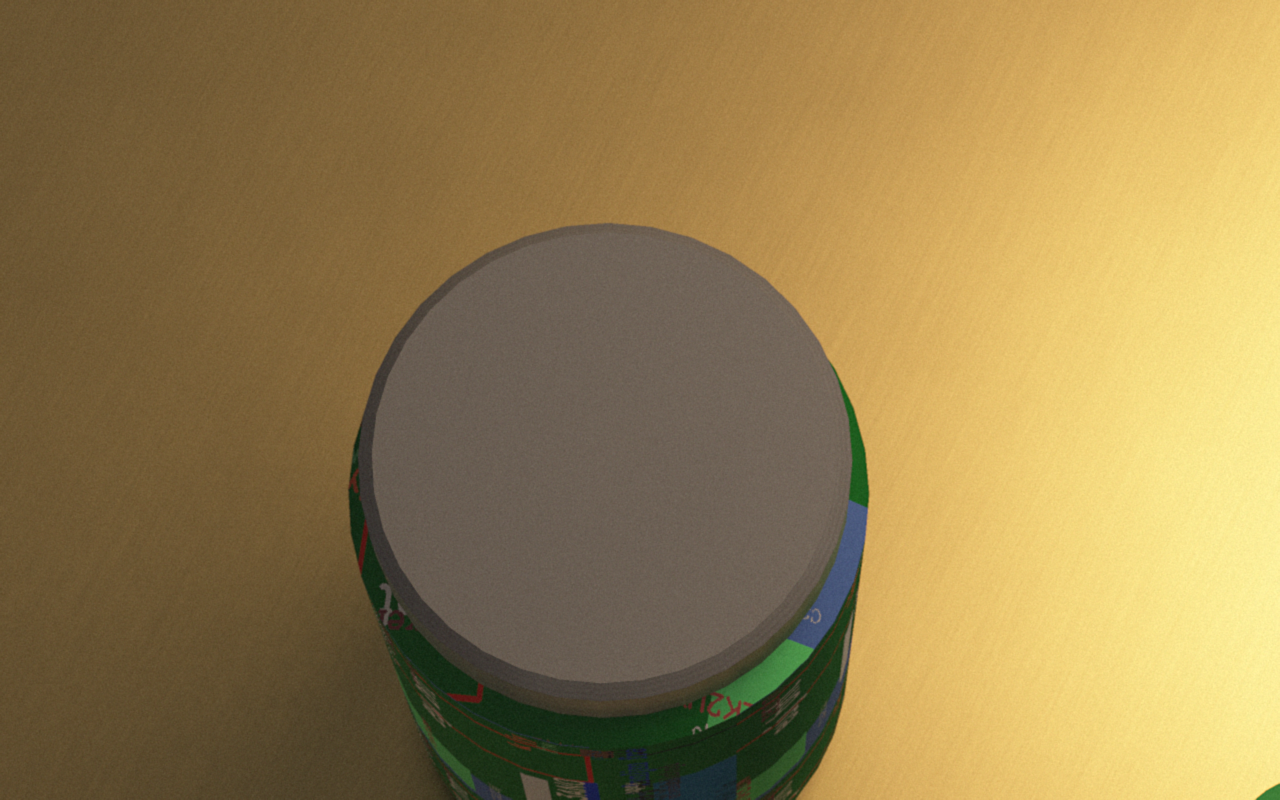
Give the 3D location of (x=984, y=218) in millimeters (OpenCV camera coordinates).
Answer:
(58, -30, 714)

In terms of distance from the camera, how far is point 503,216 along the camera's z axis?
0.716 metres

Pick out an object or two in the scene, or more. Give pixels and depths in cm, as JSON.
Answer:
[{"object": "jar", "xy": [613, 523], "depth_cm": 56.2}]

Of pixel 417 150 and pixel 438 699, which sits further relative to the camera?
pixel 417 150

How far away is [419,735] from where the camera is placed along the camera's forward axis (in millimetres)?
692

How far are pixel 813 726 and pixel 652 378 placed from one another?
0.298 ft

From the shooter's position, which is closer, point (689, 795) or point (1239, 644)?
point (689, 795)

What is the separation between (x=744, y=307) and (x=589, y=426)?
0.087 ft

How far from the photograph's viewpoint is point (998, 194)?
0.715 metres

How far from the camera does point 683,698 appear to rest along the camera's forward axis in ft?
1.851

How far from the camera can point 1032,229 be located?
28.07 inches

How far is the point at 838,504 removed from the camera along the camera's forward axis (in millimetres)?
563

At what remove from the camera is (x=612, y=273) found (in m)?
0.571

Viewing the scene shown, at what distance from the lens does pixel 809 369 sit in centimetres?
56.7

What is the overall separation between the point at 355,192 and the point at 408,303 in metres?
0.022

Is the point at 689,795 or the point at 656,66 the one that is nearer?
the point at 689,795

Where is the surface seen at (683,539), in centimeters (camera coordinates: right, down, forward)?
(0.6, 1.8, 56.1)

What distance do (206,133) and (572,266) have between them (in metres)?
0.165
